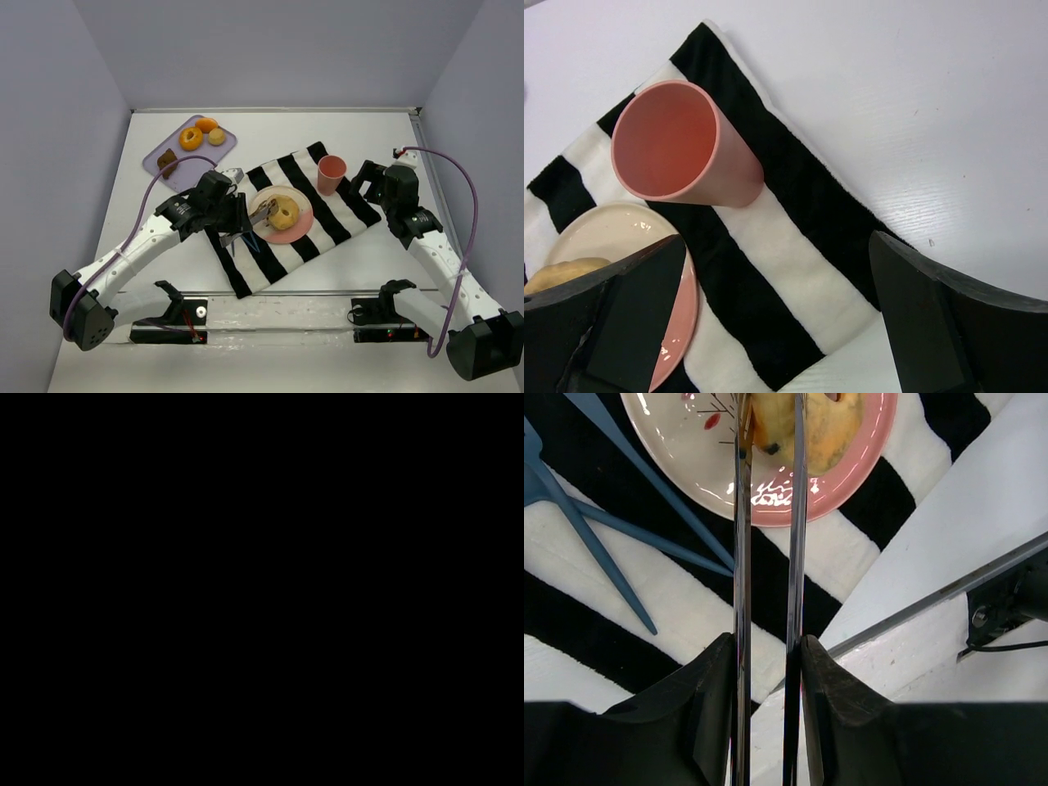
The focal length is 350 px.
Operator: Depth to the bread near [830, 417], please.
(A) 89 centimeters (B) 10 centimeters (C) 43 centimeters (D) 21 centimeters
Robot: D
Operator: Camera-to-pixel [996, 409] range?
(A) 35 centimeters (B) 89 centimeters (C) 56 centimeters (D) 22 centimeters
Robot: A
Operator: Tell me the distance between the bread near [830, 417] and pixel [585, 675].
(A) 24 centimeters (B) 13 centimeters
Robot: A
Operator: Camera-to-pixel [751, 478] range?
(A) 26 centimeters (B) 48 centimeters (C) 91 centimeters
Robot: A
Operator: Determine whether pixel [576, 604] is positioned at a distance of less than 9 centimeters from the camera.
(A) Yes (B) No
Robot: B
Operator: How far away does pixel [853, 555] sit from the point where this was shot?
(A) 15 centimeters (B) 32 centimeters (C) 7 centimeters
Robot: B
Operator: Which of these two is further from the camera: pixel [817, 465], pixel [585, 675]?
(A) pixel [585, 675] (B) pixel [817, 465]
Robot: A
